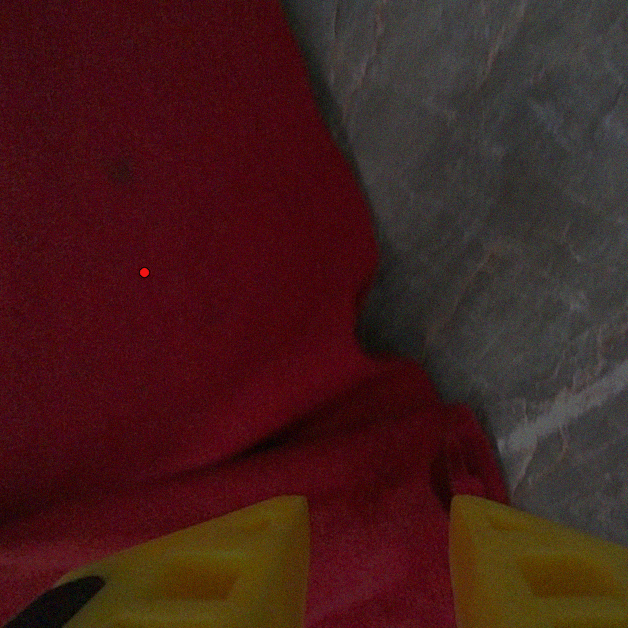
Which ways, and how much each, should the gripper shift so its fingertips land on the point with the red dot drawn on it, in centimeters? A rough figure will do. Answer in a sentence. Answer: In the tool frame, the point with the red dot drawn on it is offset from the fingertips by 7 centimetres to the left, 2 centimetres up and 8 centimetres forward.
